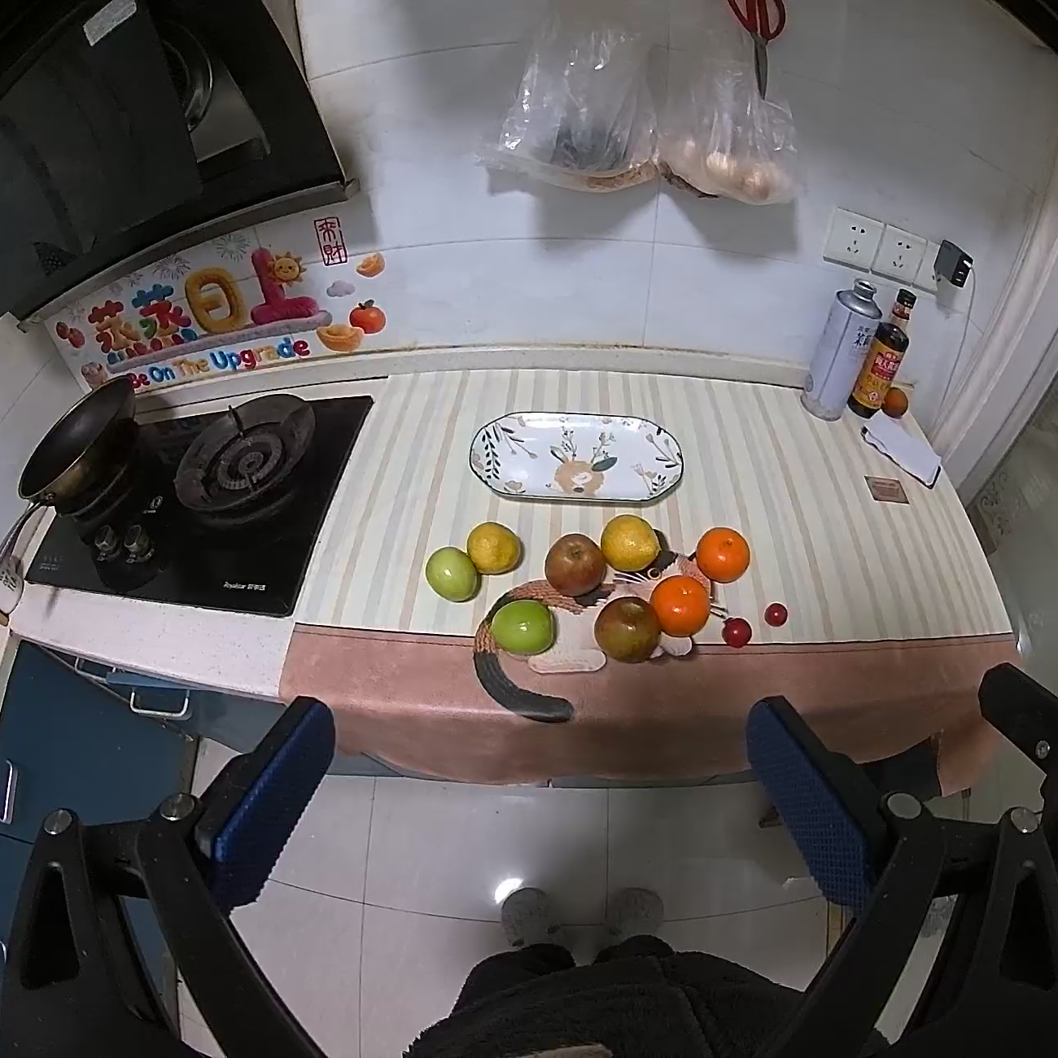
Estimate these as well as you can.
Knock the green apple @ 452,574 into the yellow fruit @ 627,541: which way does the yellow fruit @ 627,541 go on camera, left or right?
right

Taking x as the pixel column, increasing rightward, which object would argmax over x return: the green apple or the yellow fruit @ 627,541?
the yellow fruit

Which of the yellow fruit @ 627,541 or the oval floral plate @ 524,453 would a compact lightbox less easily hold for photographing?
the oval floral plate

